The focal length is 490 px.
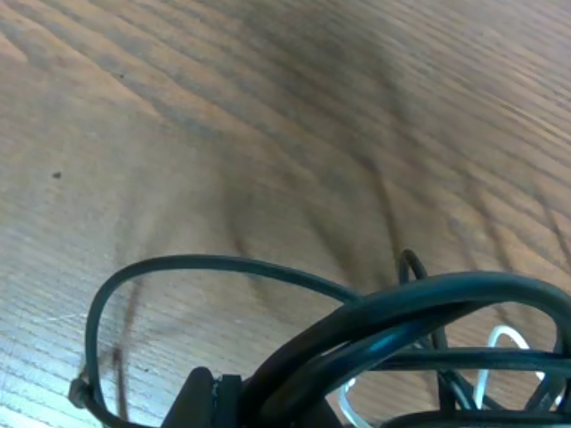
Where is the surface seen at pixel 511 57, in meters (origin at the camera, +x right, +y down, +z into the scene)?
(0.136, -0.095, 0.306)

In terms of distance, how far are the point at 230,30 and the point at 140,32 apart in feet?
0.158

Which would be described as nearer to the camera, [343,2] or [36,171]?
[36,171]

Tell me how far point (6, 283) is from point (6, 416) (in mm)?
62

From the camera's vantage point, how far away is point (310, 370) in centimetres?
7.7

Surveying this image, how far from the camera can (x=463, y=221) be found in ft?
0.928

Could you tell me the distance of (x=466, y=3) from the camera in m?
0.304

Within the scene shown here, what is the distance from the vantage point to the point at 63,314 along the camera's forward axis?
226mm

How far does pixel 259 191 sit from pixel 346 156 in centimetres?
5.3

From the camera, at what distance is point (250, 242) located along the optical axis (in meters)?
0.252

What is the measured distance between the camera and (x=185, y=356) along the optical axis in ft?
0.776

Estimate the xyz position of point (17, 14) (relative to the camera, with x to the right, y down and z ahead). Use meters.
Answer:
(-0.136, -0.102, 0.240)

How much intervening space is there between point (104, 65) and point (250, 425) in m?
0.221

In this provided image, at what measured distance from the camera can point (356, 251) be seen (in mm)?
265

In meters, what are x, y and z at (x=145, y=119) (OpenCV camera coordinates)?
(-0.073, -0.049, 0.248)

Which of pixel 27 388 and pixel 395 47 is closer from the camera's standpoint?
pixel 27 388

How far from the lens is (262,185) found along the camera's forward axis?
25.8 centimetres

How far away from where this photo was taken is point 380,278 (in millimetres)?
266

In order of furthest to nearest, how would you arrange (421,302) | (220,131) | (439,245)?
1. (439,245)
2. (220,131)
3. (421,302)

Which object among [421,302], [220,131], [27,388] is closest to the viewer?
[421,302]

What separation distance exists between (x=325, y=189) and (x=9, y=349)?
0.575ft

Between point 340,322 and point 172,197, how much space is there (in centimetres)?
18.1

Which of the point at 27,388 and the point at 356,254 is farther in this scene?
the point at 356,254
